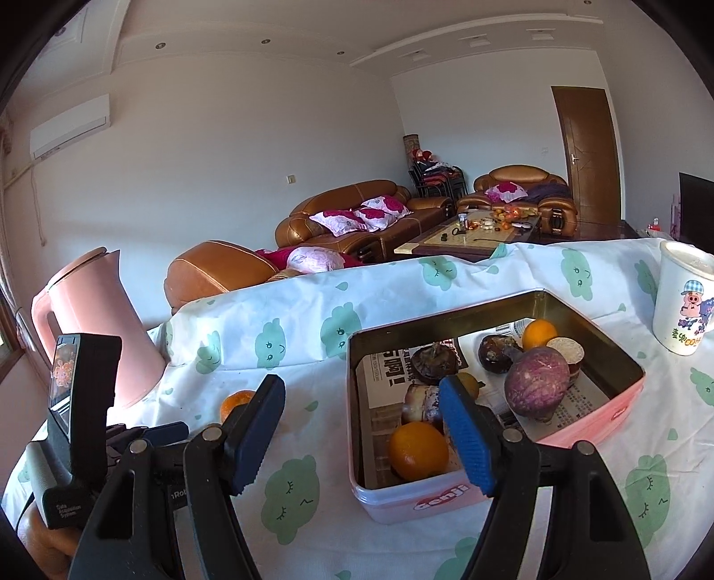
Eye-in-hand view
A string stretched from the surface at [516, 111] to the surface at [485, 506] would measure 4.55 m.
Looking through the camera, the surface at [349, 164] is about 3.21 m away.
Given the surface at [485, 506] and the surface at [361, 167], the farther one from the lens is the surface at [361, 167].
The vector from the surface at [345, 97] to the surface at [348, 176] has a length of 1.25 m.
